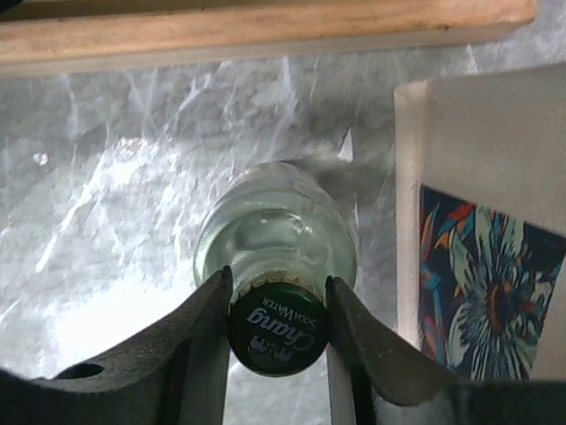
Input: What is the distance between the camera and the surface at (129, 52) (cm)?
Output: The depth is 22.9 cm.
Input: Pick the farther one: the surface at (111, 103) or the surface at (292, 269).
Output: The surface at (111, 103) lies farther out.
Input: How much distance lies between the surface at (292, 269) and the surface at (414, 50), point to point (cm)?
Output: Close to 19.6 cm.
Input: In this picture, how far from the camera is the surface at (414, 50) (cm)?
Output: About 28.2 cm from the camera.
